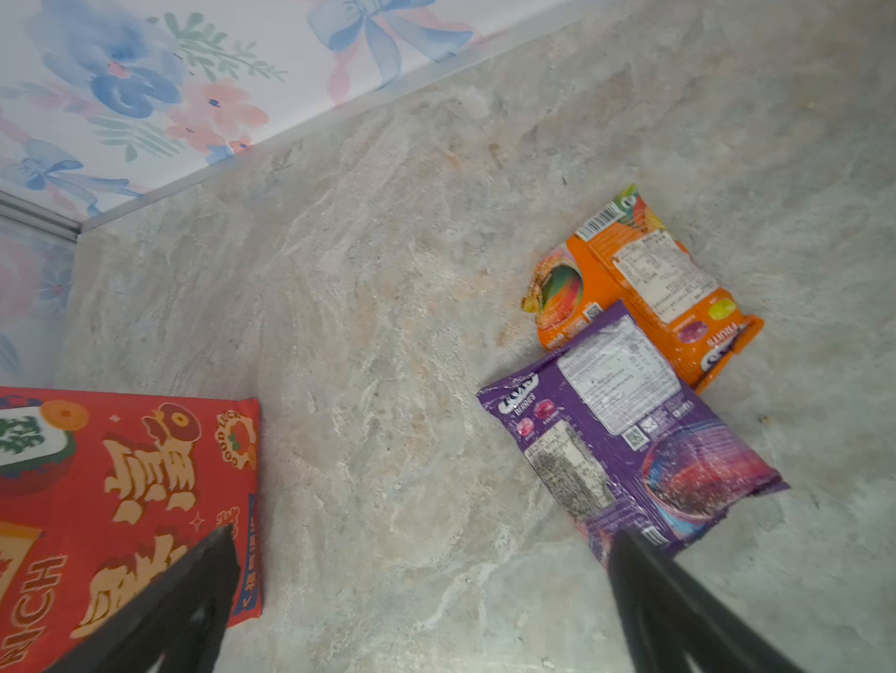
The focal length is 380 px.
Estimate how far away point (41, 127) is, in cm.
51.7
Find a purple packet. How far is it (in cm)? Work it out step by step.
Position in the image: (634, 456)
Edges: (554, 498), (694, 393)
Size in pixels = √((694 − 554)² + (498 − 393)²) = 175 px
Real size ≈ 11.7 cm
Distance = focal length × real size / size in pixels = 380 × 11.7 / 175 = 25.4 cm
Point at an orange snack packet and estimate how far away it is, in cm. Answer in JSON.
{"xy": [623, 259], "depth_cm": 28.5}
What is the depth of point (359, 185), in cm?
45.0
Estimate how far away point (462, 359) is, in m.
0.358
